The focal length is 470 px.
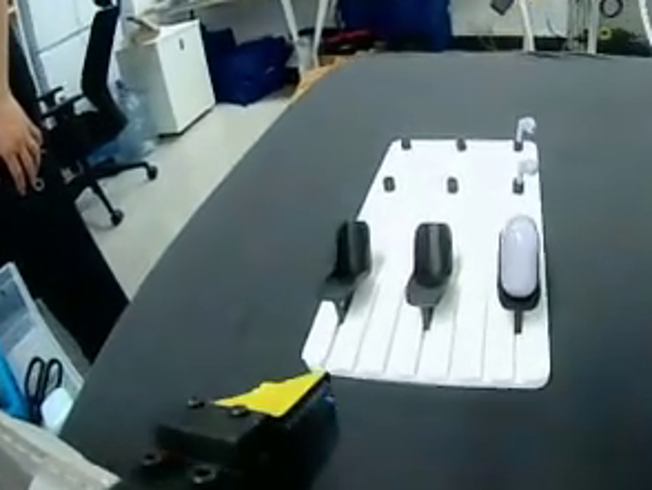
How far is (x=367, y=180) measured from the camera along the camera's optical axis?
1.569ft

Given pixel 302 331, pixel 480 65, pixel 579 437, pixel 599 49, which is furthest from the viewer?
pixel 599 49

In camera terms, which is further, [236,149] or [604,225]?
[236,149]

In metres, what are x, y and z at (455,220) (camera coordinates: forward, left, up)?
(0.380, -0.108, 0.020)

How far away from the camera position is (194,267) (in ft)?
1.413

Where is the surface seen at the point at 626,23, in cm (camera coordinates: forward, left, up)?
(224.4, -178.6, 142.3)

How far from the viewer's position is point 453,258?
346 mm

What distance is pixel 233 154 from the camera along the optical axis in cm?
243.5

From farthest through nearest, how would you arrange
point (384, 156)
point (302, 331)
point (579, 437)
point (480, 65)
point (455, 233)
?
point (480, 65) > point (384, 156) > point (455, 233) > point (302, 331) > point (579, 437)

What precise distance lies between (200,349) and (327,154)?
28.4 centimetres

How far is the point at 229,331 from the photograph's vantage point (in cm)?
35.7

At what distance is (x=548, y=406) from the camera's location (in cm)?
24.0

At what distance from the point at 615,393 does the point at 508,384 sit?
6.6 centimetres

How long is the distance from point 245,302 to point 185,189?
202.2 centimetres

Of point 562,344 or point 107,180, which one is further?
point 107,180

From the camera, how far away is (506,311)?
0.967ft

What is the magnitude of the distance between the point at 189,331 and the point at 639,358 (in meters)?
0.330

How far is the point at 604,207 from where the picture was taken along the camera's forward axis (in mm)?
361

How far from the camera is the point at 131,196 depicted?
2354mm

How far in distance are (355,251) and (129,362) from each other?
21.2cm

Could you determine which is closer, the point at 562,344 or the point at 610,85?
the point at 562,344

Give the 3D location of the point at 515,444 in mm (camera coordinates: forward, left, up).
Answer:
(229, -96, -114)

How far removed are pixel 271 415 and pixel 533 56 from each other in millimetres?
785
